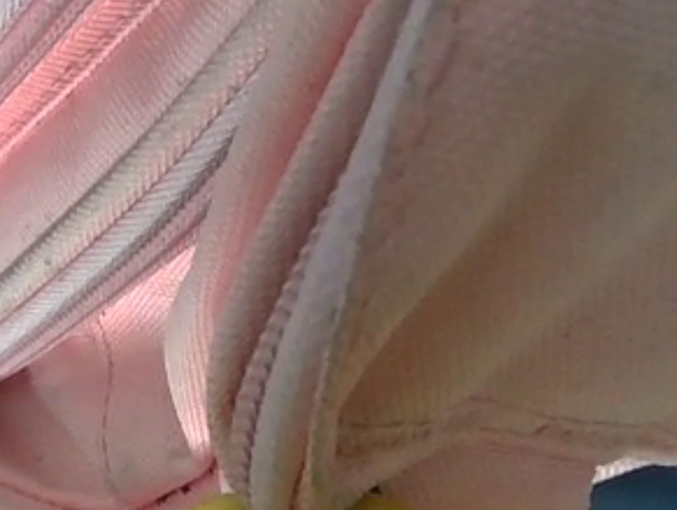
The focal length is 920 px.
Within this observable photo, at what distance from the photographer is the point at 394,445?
0.282ft

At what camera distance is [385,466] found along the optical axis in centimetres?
8.6

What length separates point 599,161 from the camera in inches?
3.24

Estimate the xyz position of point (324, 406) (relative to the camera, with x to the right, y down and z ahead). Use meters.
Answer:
(-0.001, 0.012, 0.075)

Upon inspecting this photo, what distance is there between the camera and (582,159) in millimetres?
82

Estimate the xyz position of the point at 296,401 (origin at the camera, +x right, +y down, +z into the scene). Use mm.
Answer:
(-3, 12, 74)

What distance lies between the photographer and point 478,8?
0.227 ft

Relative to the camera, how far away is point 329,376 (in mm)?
74

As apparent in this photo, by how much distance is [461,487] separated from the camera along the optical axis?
99mm

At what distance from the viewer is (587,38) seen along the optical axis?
7.4cm

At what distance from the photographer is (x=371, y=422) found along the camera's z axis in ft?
0.277
